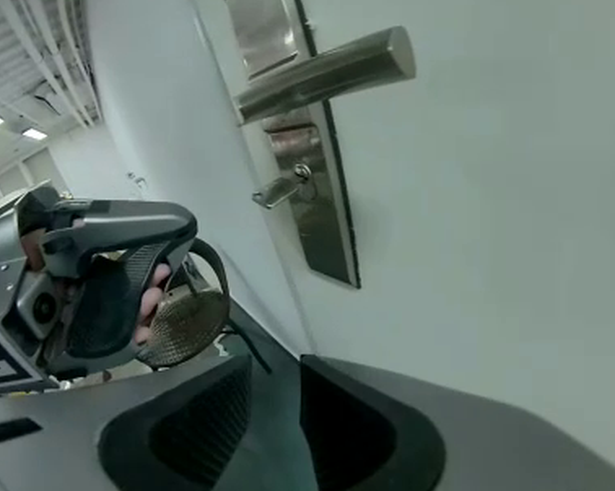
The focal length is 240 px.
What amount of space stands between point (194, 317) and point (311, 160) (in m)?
0.973

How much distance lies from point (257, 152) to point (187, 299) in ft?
3.435

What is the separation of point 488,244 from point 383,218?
0.277 feet

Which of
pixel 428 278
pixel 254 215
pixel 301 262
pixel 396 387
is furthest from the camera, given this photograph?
pixel 254 215

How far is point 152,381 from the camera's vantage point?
68mm

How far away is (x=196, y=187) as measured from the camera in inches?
32.11

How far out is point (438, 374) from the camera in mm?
261

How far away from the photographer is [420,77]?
123 millimetres

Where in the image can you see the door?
(565, 231)

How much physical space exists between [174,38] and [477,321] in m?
0.677

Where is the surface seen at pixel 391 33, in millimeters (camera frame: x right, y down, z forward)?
(33, -76, 70)

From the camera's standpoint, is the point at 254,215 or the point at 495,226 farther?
the point at 254,215

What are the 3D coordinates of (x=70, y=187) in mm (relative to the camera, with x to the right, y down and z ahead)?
(-4642, -1118, 3449)

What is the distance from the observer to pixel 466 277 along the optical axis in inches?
7.01

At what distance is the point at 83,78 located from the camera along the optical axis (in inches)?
75.51

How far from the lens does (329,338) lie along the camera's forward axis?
43.9 centimetres

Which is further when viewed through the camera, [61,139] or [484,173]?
[61,139]

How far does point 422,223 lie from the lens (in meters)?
0.182
